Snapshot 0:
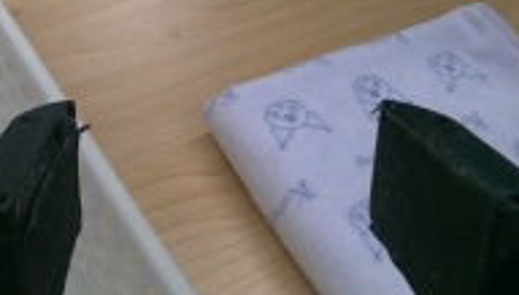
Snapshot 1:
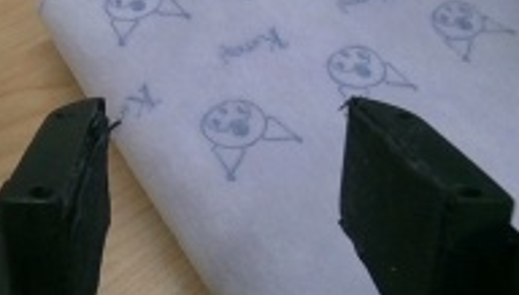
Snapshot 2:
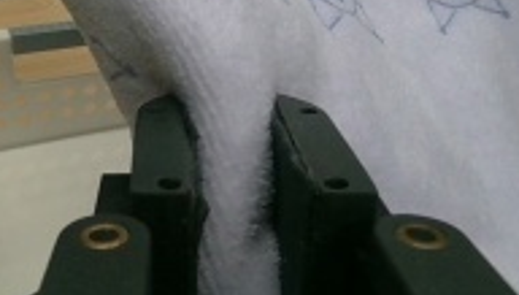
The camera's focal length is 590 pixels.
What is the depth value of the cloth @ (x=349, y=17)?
About 6.3 inches.
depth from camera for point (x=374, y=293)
About 3.1 inches.
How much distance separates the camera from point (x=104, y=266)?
About 2.5 inches.
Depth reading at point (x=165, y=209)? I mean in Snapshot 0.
About 10.4 inches.
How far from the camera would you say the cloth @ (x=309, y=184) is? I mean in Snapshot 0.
About 9.8 inches.
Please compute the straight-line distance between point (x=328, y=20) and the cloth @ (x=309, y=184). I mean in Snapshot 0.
About 6.3 inches.
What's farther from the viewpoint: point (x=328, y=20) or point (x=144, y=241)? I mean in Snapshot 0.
Point (x=328, y=20).
